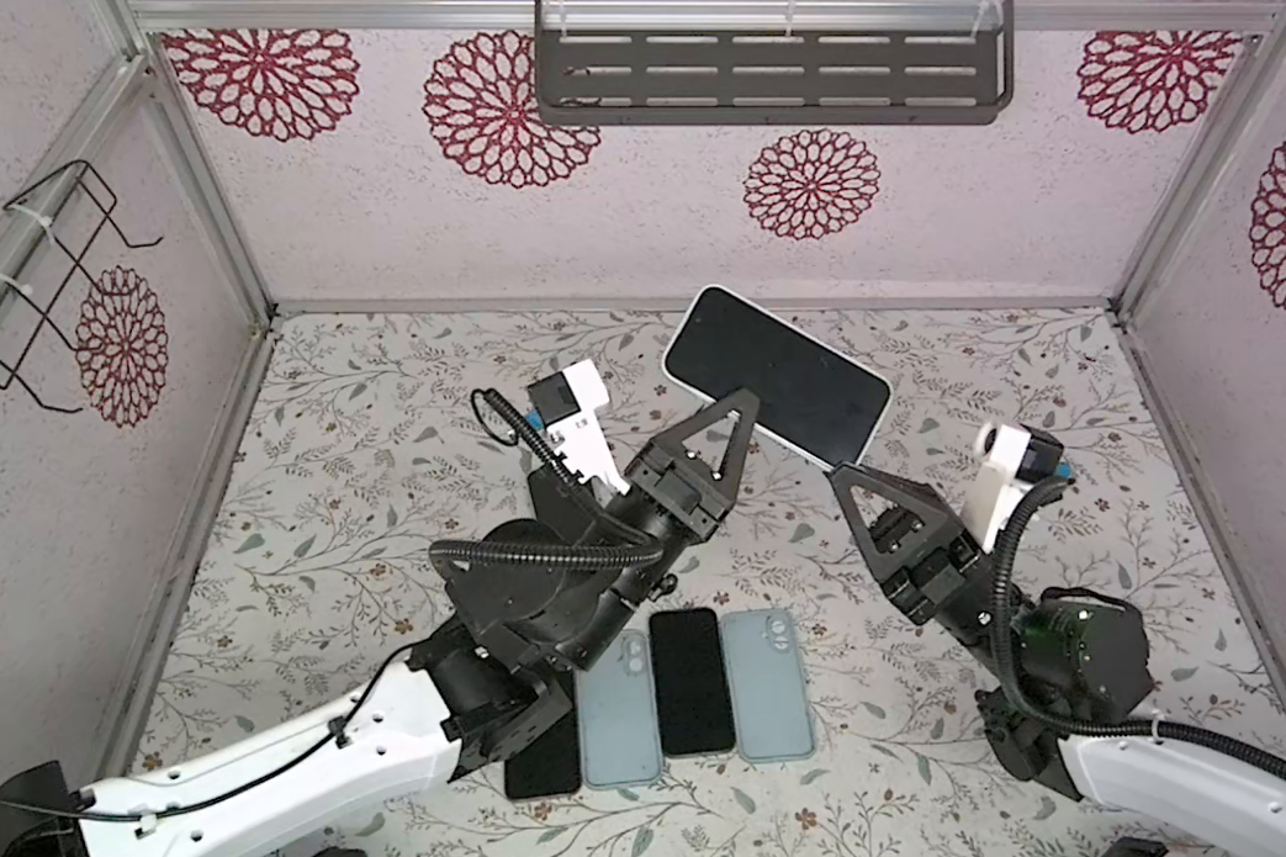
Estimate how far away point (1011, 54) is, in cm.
91.7
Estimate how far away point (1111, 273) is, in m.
1.255
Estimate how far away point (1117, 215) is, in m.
1.182
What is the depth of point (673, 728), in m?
0.876
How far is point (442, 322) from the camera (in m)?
1.217
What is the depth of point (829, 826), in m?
0.827
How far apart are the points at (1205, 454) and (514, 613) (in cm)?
100.8
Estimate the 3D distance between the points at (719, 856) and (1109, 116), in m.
0.913
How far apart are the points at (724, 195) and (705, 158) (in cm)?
6.4
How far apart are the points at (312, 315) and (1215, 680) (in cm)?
114.4
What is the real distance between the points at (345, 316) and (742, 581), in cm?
64.2
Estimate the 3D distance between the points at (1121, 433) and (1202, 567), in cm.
18.6
